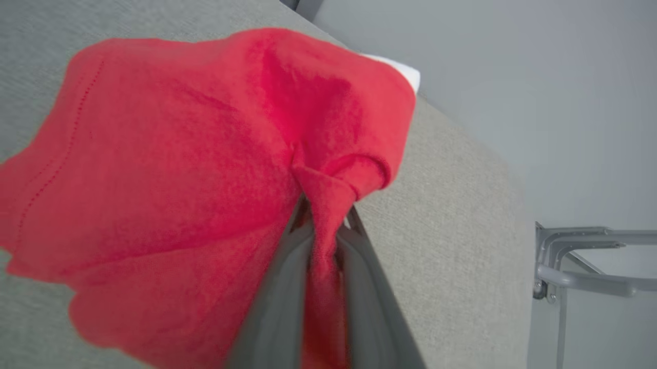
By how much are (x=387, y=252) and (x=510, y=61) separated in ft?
1.26

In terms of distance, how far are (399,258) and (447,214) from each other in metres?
0.08

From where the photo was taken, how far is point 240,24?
208 mm

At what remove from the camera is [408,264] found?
21.8 cm

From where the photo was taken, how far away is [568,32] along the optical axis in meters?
0.34

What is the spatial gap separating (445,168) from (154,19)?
29.2 centimetres

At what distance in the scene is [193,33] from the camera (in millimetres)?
185

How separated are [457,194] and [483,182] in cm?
5.7

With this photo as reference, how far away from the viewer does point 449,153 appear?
0.946 feet

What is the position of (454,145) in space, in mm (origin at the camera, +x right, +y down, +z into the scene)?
(152, -43, 297)

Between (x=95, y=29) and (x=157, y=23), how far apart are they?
0.04 metres

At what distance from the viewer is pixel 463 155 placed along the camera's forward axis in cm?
30.0

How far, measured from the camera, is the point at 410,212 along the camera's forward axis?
0.24m

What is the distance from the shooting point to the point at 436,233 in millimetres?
243

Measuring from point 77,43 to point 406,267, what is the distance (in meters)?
0.28

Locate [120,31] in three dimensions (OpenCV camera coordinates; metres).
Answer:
(-0.137, -0.100, 0.160)

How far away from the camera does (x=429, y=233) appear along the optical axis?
0.24 m

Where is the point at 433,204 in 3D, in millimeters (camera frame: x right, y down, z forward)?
(108, 24, 254)

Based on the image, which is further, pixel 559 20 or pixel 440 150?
pixel 559 20
